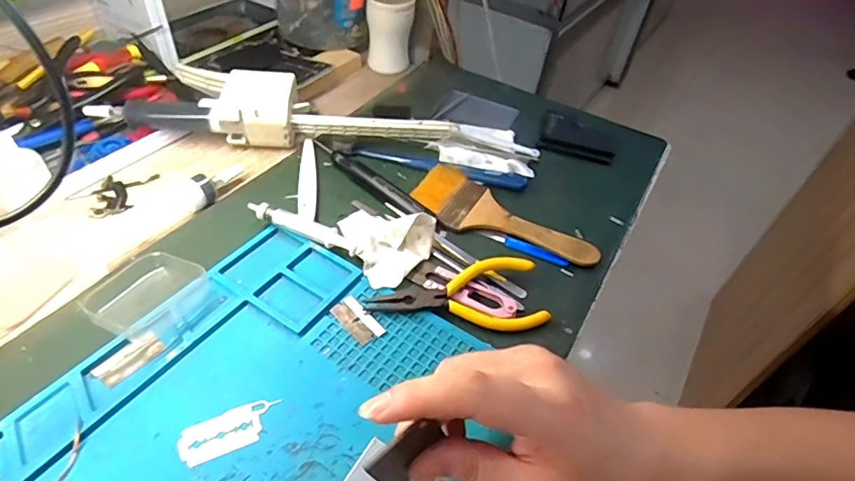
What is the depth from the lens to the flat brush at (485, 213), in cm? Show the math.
Edges: (426, 174), (592, 266)
True size parallel to the image plane ≈ 16.2 cm
Size in pixels = √((592 − 426)² + (266 − 174)²) = 190 px
Focal length ≈ 500 px
Depth = focal length × true size ÷ size in pixels = 500 × 16.2 ÷ 190 = 42.6 cm
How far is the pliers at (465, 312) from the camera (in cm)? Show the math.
Edges: (369, 311), (549, 312)
True size parallel to the image plane ≈ 12.9 cm
Size in pixels = √((549 − 369)² + (312 − 311)²) = 180 px
Depth = focal length × true size ÷ size in pixels = 500 × 12.9 ÷ 180 = 35.8 cm
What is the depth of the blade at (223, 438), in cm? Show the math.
Edges: (176, 443), (269, 405)
True size parallel to the image plane ≈ 5.6 cm
Size in pixels = √((269 − 176)² + (443 − 405)²) = 100 px
Depth = focal length × true size ÷ size in pixels = 500 × 5.6 ÷ 100 = 28.0 cm
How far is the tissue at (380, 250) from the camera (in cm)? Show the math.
Edges: (337, 223), (436, 223)
True size parallel to the image plane ≈ 7.6 cm
Size in pixels = 436 − 337 = 99 px
Depth = focal length × true size ÷ size in pixels = 500 × 7.6 ÷ 99 = 38.4 cm
